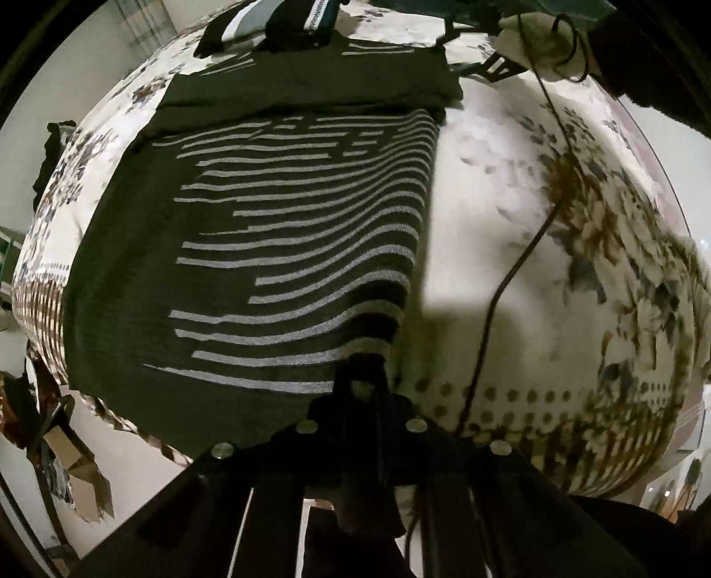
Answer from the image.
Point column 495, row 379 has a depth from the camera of 0.20 m.
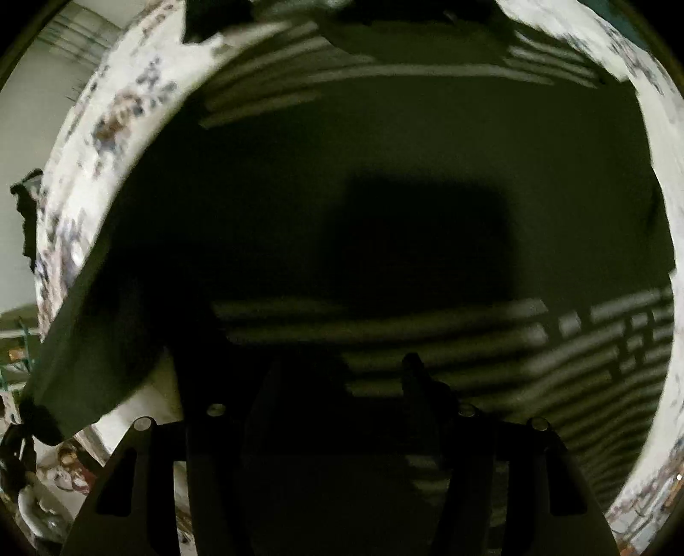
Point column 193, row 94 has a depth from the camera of 0.11 m.
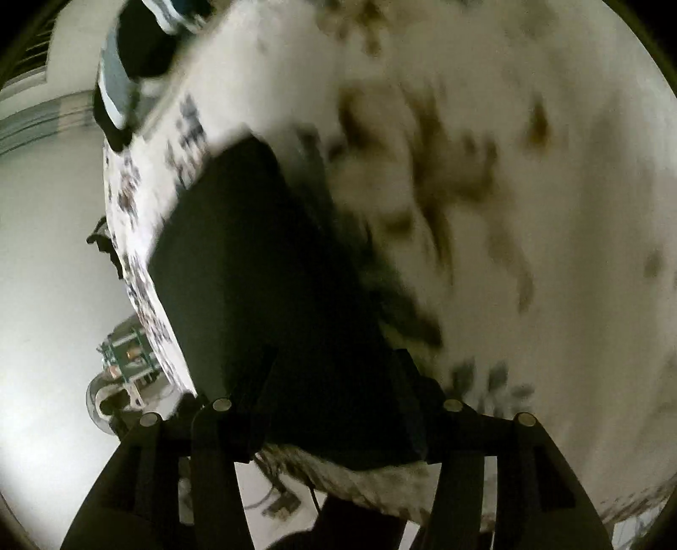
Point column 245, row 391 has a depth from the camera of 0.09 m.
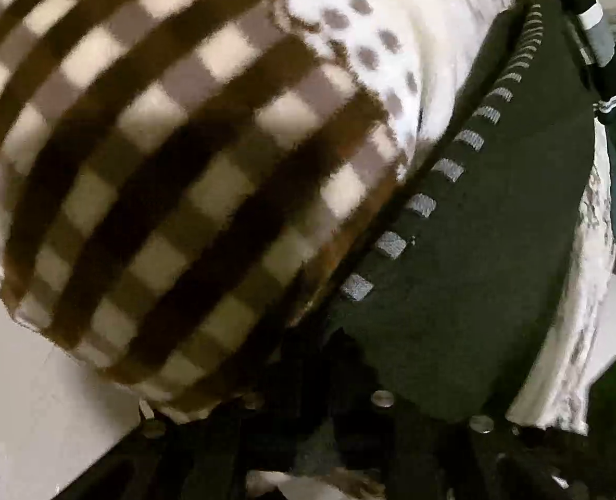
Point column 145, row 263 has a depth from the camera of 0.08 m.
